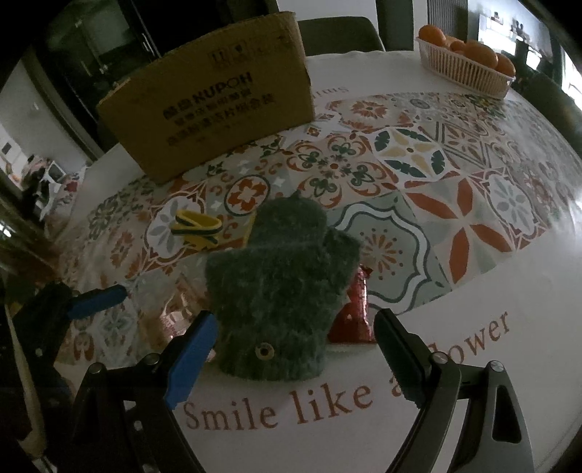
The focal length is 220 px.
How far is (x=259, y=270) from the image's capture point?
0.126 metres

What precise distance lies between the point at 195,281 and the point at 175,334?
63 millimetres

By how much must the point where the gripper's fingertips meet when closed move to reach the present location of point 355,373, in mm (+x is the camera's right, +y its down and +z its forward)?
(40, 46, 1)

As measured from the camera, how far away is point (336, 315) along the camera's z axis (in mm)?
129

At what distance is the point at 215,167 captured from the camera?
254 mm

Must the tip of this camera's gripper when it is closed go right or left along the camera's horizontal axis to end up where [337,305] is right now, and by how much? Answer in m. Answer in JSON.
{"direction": "right", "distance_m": 0.024}

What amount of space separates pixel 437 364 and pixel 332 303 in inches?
2.75

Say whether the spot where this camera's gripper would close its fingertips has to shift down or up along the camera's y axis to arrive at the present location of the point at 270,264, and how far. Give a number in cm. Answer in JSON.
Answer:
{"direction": "up", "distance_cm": 2.9}

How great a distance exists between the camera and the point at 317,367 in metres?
0.122

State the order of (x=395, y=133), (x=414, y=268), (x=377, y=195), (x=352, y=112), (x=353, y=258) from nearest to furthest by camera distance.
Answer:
(x=353, y=258), (x=414, y=268), (x=377, y=195), (x=395, y=133), (x=352, y=112)

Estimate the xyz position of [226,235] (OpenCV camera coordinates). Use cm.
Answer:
(-6.3, -1.4, 20.0)

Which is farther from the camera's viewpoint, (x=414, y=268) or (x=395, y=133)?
(x=395, y=133)

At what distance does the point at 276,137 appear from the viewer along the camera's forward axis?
0.254 metres

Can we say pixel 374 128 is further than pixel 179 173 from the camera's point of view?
No

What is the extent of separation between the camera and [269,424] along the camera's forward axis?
0.123m

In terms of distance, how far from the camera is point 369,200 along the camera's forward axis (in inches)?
7.38

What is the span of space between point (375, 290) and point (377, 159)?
13.7 cm

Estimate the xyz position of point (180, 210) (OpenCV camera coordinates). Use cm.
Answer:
(-10.6, -3.8, 19.0)

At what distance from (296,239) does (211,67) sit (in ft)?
0.635

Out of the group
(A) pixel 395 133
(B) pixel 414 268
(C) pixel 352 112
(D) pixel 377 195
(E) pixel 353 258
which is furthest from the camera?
(C) pixel 352 112

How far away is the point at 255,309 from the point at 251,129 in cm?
21.8

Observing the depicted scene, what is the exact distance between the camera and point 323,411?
4.82 inches

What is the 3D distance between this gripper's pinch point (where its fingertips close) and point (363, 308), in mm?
43

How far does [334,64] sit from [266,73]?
0.309 metres

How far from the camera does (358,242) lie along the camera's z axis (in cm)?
12.6

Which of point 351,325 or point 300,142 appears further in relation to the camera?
point 300,142

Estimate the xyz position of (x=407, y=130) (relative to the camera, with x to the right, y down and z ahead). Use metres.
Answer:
(0.140, -0.149, 0.223)
